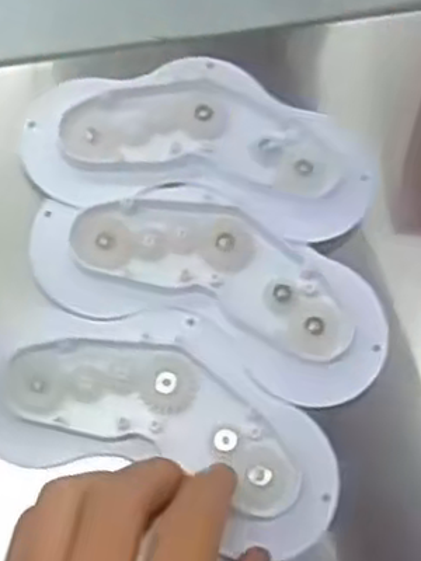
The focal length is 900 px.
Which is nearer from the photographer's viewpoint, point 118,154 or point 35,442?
point 35,442

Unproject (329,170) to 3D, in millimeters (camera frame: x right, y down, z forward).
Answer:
(51, -48, 394)

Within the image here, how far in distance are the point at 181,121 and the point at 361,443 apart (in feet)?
0.904

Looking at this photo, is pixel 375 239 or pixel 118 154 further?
pixel 375 239

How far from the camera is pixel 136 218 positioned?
38.0 cm

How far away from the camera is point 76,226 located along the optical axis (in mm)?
373

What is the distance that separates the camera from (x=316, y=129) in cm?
40.1

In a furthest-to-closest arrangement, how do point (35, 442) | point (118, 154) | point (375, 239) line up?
point (375, 239), point (118, 154), point (35, 442)

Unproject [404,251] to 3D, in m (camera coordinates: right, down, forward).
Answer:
(0.123, -0.019, 0.588)

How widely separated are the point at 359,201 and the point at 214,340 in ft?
0.297

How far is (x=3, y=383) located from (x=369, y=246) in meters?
0.315

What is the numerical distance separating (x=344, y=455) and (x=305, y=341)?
0.766 ft

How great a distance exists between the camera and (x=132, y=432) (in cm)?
35.3

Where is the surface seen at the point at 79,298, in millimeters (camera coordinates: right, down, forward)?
(-54, 7, 365)

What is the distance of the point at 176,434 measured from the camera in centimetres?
35.4

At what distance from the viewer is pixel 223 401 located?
36.2 cm

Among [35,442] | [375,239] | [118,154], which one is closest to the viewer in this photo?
[35,442]

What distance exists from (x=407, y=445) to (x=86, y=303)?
0.286 metres

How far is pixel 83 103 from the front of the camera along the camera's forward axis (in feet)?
1.281

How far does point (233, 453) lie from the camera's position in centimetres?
35.4

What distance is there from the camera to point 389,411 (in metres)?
0.581

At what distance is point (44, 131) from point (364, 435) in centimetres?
30.4
